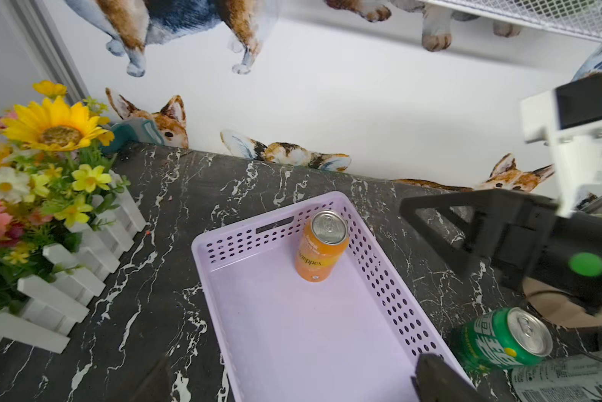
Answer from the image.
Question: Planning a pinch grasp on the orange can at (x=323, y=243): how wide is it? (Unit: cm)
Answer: 5.8

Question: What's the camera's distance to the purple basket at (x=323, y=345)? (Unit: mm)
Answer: 376

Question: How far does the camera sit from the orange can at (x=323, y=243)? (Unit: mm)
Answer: 339

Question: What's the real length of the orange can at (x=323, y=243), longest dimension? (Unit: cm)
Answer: 11.3

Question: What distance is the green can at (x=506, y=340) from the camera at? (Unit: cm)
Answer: 31.3

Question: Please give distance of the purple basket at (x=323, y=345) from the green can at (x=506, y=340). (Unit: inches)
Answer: 9.0

